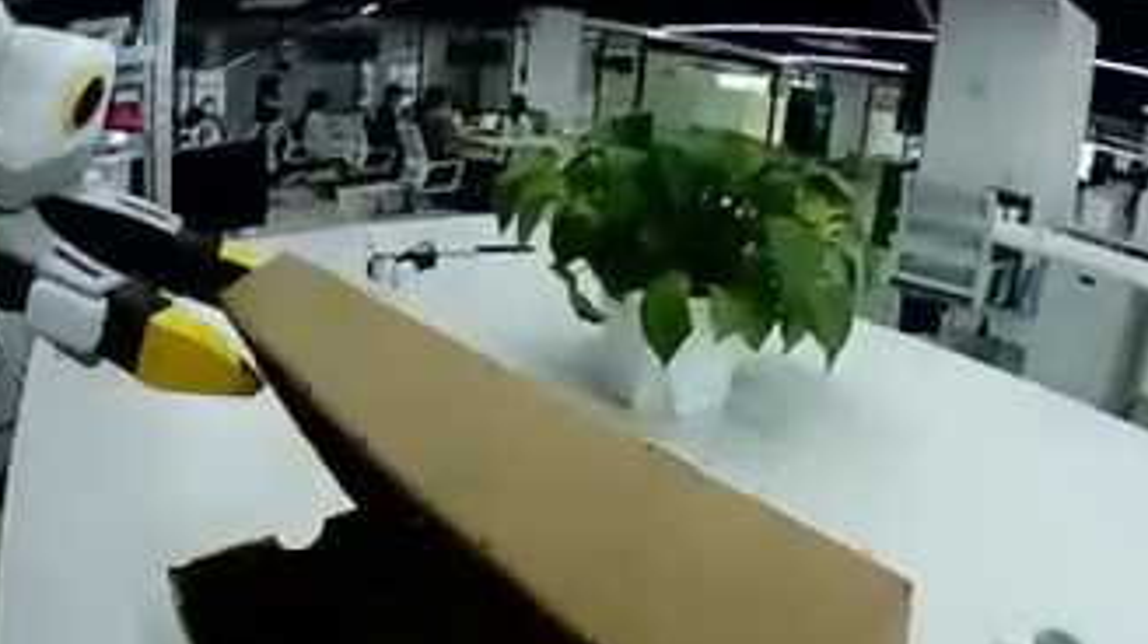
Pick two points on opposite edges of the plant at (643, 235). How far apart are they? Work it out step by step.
True size ≈ 38.4 cm
Edge pixels: (494, 207), (868, 279)
Size in pixels = √((868 - 494)² + (279 - 207)²) = 381 px
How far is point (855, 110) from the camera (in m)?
5.725
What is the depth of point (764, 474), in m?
0.647
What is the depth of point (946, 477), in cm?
66.8
